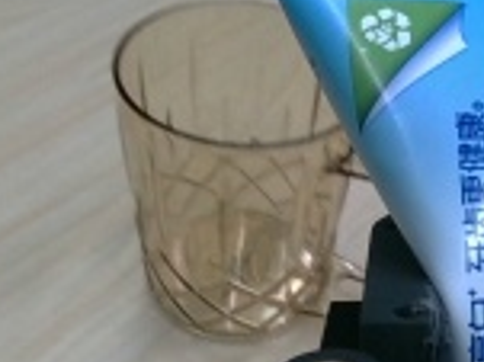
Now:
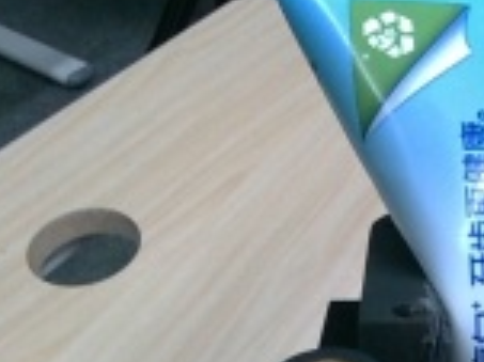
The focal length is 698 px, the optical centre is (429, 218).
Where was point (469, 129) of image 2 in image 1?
moved
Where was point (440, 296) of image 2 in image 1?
moved
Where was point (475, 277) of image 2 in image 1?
moved
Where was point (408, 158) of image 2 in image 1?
moved
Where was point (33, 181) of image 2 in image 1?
out of view
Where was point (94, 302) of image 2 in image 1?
out of view
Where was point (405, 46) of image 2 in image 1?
moved
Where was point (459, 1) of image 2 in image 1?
moved
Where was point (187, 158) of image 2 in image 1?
out of view
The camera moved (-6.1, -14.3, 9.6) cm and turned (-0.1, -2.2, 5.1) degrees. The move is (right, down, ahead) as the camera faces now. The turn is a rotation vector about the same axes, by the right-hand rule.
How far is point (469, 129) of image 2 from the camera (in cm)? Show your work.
Same point in image 1: it moved, so can't triangulate
Depth by eye: about 8.4 cm
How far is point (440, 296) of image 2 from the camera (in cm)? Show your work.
Same point in image 1: it moved, so can't triangulate
Depth by eye: about 8.5 cm
